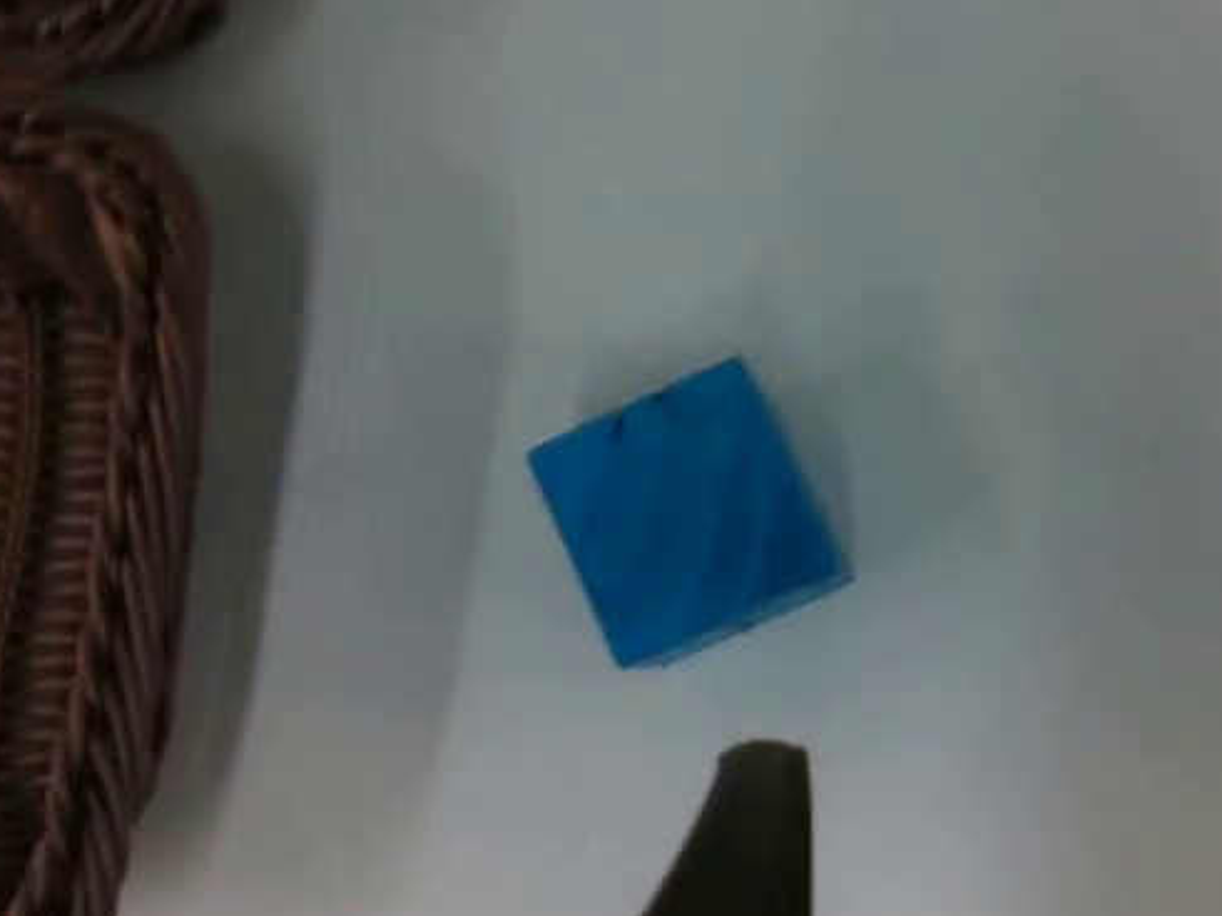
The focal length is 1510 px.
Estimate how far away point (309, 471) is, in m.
0.365
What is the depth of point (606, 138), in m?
0.373
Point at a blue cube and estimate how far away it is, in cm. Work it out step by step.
Location: (695, 531)
Opposite edges: (637, 402), (738, 630)
Size in the image = √((738 - 637)² + (630 - 402)²) = 249 px
Actual size ≈ 5.1 cm
Depth = focal length · actual size / size in the image = 1510 · 5.1 / 249 = 30.9 cm
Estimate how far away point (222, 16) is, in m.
0.380
